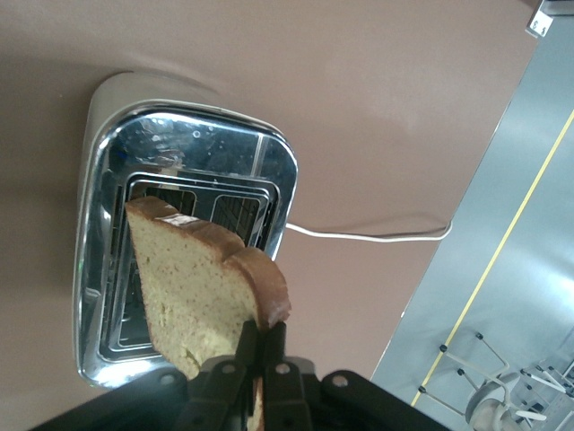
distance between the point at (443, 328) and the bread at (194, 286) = 322.4 cm
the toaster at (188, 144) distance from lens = 22.8 cm
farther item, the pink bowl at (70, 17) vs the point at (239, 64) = no pink bowl in this image
